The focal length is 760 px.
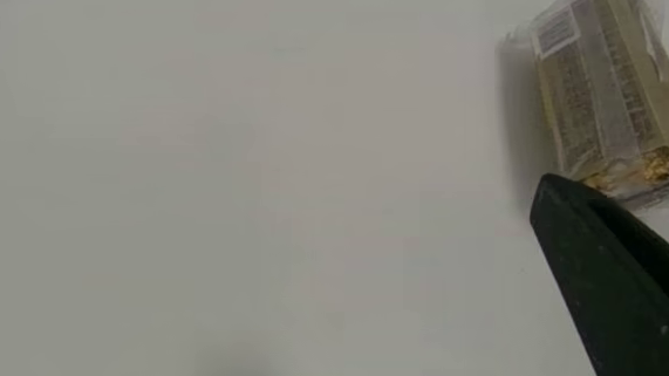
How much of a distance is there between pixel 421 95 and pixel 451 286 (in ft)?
0.316

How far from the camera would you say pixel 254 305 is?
8.69 inches

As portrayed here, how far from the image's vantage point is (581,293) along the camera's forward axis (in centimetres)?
11.5

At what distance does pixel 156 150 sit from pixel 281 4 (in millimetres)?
116

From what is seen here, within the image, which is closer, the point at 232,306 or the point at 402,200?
the point at 232,306

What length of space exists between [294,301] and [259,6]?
16.8cm

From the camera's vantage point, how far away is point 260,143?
0.274m

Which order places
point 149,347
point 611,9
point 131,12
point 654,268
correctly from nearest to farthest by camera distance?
1. point 654,268
2. point 149,347
3. point 611,9
4. point 131,12

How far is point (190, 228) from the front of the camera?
0.239 meters

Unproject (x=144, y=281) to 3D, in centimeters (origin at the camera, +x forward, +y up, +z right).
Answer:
(22.0, -2.8, -5.7)

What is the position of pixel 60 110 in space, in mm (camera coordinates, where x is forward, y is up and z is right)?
(272, 29, -103)

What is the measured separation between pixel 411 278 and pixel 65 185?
117mm

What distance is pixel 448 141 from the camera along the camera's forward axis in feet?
0.949

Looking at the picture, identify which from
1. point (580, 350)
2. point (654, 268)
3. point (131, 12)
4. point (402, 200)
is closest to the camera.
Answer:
point (654, 268)

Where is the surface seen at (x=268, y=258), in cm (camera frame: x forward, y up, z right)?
(23.5, -2.2, -2.1)

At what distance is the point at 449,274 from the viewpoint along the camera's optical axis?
241 mm

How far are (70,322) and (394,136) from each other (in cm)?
13.8

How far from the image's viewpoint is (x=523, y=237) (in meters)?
0.258

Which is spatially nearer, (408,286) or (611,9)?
(408,286)

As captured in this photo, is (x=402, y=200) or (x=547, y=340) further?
(x=402, y=200)

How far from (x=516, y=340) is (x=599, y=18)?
0.135 m

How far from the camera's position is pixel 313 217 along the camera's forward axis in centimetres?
25.1

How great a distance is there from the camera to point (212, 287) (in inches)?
8.76
